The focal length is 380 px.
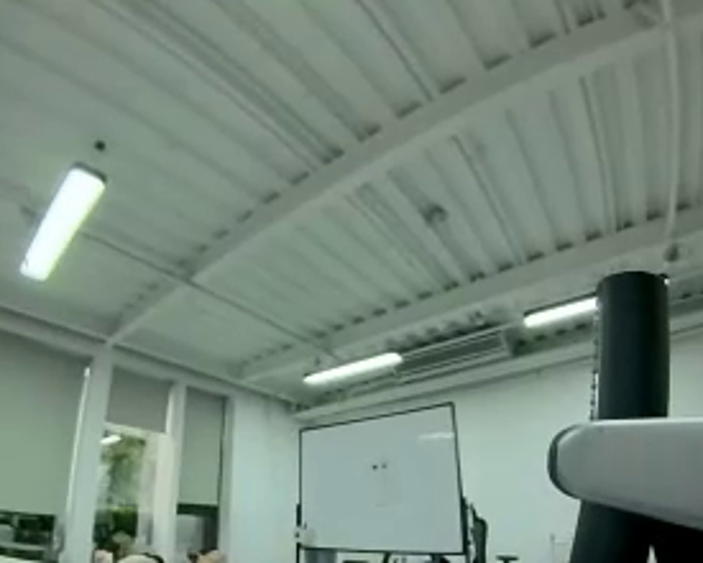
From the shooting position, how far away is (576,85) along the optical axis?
1863 mm

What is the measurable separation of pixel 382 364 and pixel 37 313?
10.682ft

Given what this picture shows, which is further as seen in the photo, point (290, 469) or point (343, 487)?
point (290, 469)

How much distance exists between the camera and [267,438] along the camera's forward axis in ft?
15.142

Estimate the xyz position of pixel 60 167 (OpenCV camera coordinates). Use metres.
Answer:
(-1.606, -0.749, 1.887)

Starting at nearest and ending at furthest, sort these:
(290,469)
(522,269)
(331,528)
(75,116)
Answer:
1. (75,116)
2. (331,528)
3. (522,269)
4. (290,469)

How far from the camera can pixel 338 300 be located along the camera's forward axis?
11.318ft

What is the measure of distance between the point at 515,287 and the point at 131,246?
9.523 ft

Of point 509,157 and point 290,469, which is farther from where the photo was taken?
point 290,469

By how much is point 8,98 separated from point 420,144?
2016mm

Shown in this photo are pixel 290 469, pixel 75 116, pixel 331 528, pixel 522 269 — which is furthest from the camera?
pixel 290 469

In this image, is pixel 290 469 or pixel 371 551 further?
pixel 290 469

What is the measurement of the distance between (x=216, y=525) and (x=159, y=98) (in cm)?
428.6

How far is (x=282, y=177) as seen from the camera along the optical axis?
2.270 m

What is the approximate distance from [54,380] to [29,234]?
1.516 metres

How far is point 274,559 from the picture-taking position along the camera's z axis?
3934 mm

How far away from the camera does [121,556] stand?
268.6cm

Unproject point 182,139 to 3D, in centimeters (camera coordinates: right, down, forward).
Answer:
(-84.8, -78.1, 194.3)

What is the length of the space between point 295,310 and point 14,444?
2.846 meters

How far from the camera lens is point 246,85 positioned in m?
1.768

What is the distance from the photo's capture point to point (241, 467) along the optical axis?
4128 millimetres

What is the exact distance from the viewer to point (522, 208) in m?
2.608

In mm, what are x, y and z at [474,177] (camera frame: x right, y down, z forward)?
(727, -627, 2368)
